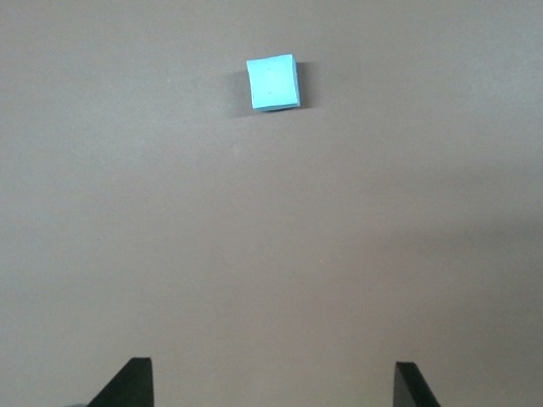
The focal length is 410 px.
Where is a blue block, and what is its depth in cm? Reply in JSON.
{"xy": [273, 82], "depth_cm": 52.3}
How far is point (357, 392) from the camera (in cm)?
67.5
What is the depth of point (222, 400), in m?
0.690
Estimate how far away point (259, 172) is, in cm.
60.7
